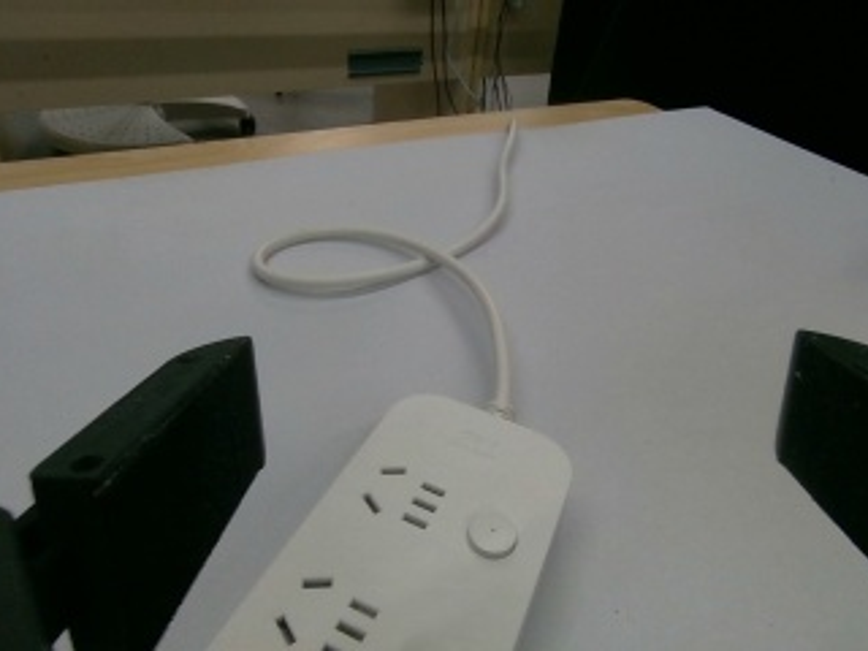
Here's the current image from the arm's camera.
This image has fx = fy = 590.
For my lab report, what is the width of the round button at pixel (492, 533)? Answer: My estimate is 1.4 centimetres.
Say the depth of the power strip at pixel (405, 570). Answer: Approximately 15.9 centimetres.
